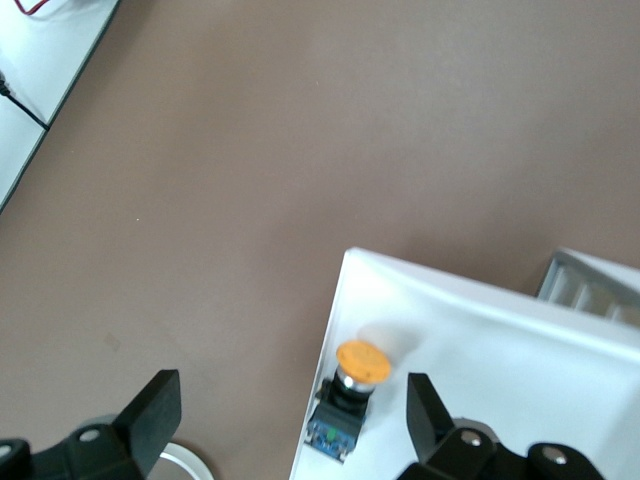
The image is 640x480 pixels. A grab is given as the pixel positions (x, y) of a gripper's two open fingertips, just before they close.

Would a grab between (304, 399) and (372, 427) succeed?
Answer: Yes

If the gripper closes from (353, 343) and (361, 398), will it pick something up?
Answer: No

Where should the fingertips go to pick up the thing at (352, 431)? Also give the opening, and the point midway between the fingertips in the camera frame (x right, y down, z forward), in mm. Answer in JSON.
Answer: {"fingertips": [[301, 389], [377, 427]], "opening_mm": 63, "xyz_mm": [12, 127, 292]}

